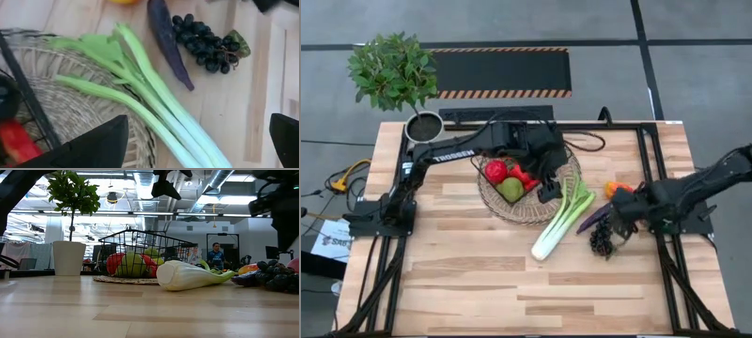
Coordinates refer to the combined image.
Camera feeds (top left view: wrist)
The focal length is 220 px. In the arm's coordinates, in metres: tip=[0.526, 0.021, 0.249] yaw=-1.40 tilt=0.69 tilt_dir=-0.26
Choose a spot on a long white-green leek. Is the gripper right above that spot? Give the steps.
Long white-green leek: pixel (157, 109)
Where the gripper would land: (135, 138)
Error right in the picture ~ 0.028 m
Error up in the picture ~ 0.043 m
Picture right, in the arm's axes = (cos(yaw), sin(yaw)) = (cos(-1.40), sin(-1.40)) = (0.170, -0.985)
Picture up, in the arm's axes = (-sin(yaw), cos(yaw)) = (0.985, 0.170)
Move = error right * picture right + error up * picture up = 0.028 * (0.170, -0.985) + 0.043 * (0.985, 0.170) = (0.047, -0.020) m
Goal = tip + move = (0.526, 0.021) + (0.047, -0.020) = (0.573, 0.001) m
Distance to move = sqrt(0.047**2 + (-0.020)**2) = 0.051 m
Lined up (within 0.02 m)? 0.051 >= 0.02, so no
